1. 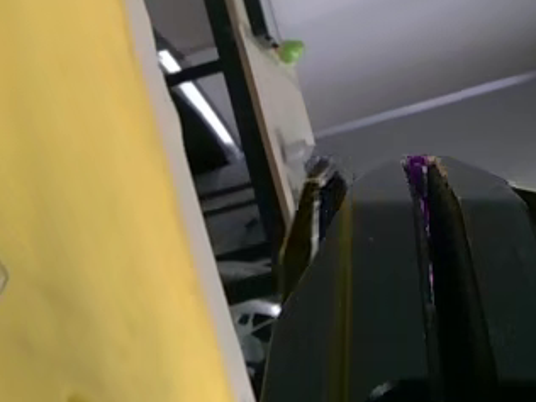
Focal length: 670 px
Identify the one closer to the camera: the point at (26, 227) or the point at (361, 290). point at (361, 290)
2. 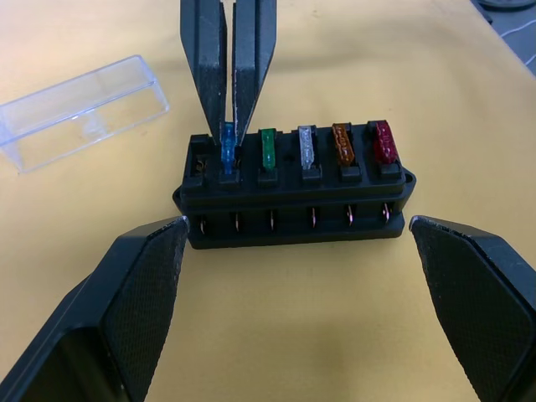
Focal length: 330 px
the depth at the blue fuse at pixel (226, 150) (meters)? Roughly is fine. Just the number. 0.13
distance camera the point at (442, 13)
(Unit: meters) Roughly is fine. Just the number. 0.24
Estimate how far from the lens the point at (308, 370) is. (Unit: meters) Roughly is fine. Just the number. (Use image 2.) 0.11
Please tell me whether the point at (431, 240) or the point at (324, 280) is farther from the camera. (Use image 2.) point at (324, 280)
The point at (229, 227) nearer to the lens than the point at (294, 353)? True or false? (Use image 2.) false
